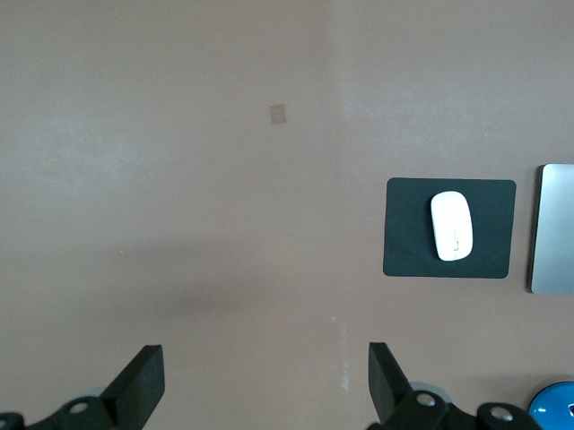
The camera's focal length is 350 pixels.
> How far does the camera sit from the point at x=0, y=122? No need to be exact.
57 cm
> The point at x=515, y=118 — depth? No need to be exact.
54 cm
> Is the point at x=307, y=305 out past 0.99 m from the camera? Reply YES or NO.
NO
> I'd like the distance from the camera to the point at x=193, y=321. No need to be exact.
60 cm
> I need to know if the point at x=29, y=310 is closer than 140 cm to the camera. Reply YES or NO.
YES
